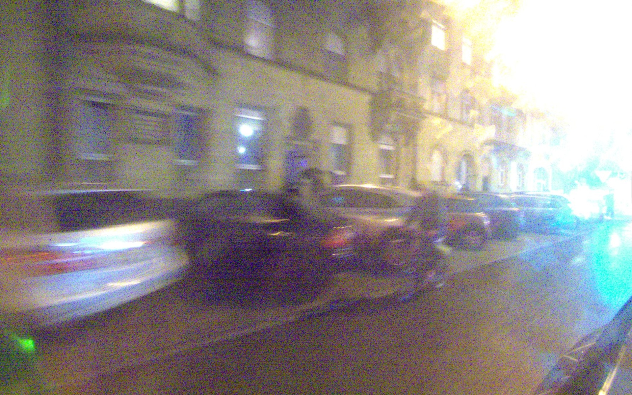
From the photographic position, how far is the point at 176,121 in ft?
31.6

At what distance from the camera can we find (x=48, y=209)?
271 cm

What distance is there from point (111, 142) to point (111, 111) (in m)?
0.79

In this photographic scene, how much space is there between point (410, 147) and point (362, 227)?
11.3 meters

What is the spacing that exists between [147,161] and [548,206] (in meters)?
14.1

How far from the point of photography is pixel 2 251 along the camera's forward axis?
8.81ft

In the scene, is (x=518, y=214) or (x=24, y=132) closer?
(x=24, y=132)

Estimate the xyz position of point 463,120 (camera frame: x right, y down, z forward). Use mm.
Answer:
(9287, -4323, 20040)

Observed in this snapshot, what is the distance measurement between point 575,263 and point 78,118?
12146 millimetres

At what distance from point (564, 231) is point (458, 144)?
817 centimetres

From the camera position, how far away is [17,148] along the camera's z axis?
7359 millimetres

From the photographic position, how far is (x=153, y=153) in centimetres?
915

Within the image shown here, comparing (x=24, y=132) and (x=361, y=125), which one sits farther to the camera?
(x=361, y=125)

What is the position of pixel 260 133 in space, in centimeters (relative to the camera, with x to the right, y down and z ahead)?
(-191, -216, 1216)

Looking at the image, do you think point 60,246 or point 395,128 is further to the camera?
point 395,128

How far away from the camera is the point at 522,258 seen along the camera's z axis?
26.0ft

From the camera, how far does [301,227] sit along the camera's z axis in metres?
4.74

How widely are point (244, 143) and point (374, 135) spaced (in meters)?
6.26

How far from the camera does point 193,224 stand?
5.18m

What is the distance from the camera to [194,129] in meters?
10.5

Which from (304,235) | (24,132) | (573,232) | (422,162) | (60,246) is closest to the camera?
(60,246)

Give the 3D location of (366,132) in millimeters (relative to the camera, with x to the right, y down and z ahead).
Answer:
(2483, -2642, 14692)

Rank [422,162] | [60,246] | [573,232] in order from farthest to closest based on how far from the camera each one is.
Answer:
[422,162]
[573,232]
[60,246]
